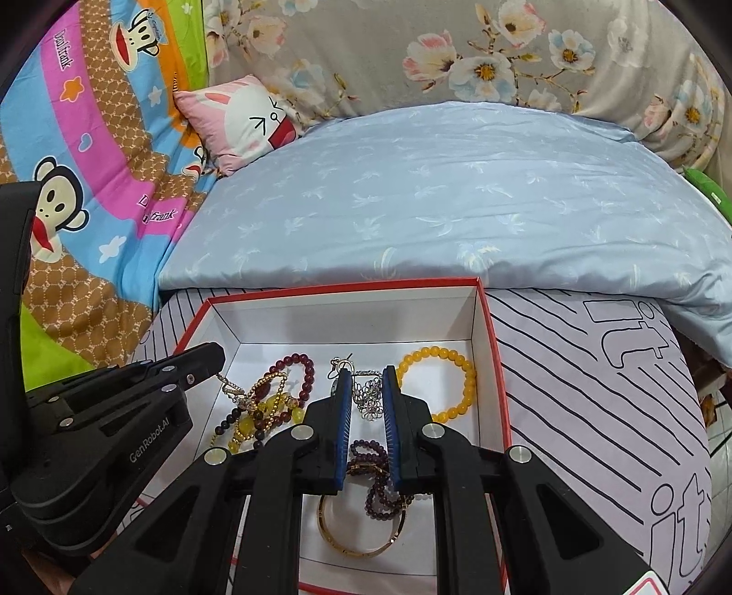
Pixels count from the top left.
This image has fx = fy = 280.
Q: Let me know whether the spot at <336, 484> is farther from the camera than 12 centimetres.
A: no
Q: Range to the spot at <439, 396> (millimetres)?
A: Its depth is about 191 millimetres.
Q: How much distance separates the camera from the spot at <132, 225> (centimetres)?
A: Roughly 38.5 centimetres from the viewpoint.
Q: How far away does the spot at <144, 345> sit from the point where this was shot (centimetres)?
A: It's about 30.3 centimetres away.
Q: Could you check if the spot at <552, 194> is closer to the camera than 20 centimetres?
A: no
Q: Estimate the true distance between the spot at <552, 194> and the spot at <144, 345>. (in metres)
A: Roughly 0.598 metres in a straight line.
